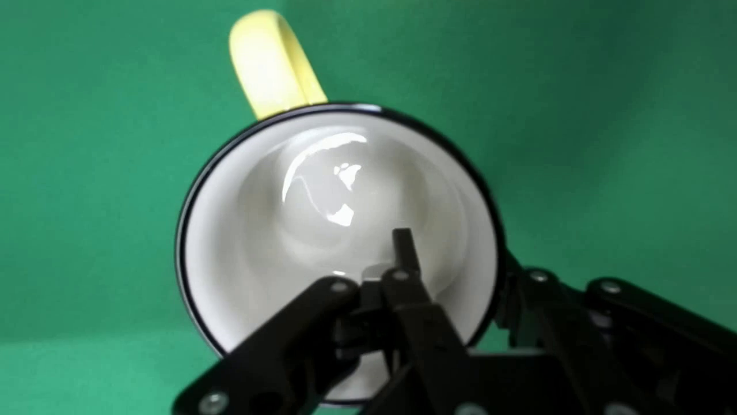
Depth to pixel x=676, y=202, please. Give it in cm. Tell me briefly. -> 20.7 centimetres, roughly.
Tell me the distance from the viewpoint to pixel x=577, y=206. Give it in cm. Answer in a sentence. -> That's 20.8 centimetres.
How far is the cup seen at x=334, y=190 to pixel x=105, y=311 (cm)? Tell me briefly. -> ~14.5 centimetres
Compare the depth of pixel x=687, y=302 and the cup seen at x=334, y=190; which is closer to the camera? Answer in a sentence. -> It's the cup seen at x=334, y=190.
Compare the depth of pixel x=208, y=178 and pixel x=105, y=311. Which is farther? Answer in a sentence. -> It would be pixel x=105, y=311.
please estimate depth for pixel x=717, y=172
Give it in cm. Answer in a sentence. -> It's 20.2 centimetres away.
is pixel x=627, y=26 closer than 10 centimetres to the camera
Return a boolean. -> false
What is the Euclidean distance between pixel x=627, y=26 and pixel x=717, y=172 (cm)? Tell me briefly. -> About 8.4 centimetres apart.
